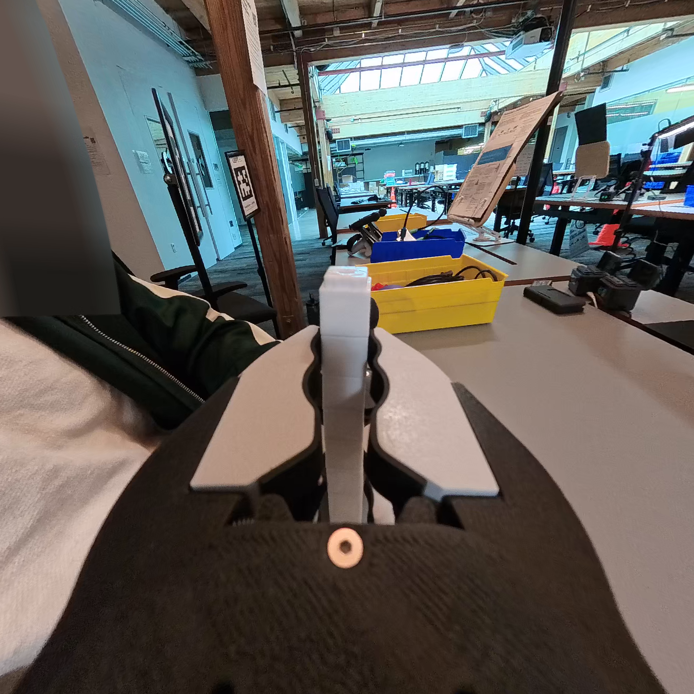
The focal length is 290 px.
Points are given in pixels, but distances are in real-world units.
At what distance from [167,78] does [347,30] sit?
2769 millimetres

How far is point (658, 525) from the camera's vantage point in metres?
0.26

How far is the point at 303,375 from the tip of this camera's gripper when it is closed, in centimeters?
5.3

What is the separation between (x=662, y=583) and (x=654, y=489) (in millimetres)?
94

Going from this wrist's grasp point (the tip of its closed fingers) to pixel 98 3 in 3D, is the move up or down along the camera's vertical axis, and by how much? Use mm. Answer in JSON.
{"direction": "up", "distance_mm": 3492}

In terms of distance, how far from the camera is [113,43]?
313.3 cm

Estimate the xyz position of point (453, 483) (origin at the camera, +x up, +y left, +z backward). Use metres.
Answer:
(-0.031, -0.024, -0.066)

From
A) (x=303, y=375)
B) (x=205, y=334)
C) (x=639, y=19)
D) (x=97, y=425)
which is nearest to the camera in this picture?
(x=303, y=375)

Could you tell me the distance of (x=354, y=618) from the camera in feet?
0.14

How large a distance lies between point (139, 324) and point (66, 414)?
0.547ft

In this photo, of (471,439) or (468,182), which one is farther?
(468,182)

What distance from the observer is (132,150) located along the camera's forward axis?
334.5 cm

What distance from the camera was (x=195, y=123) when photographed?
460.6 cm

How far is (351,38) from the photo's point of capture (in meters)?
4.54

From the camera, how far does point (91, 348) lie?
30.1 centimetres

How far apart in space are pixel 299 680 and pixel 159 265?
445.7cm

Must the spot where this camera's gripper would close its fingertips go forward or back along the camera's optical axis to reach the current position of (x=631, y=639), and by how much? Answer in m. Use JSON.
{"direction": "back", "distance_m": 0.101}

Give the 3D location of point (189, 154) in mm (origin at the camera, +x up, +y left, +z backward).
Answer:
(2906, 2382, -4396)

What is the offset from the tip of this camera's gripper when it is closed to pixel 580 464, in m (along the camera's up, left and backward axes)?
(-0.133, -0.251, -0.167)

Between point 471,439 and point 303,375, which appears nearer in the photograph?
point 471,439

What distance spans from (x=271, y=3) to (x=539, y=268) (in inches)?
226.36

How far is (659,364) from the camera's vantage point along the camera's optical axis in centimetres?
44.4

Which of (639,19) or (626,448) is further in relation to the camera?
(639,19)

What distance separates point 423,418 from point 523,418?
367 mm

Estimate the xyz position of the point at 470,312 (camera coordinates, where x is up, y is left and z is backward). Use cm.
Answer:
(6.9, -24.9, -58.9)

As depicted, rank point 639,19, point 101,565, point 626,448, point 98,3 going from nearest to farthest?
point 101,565 → point 626,448 → point 98,3 → point 639,19

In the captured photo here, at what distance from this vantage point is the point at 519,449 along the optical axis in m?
0.07
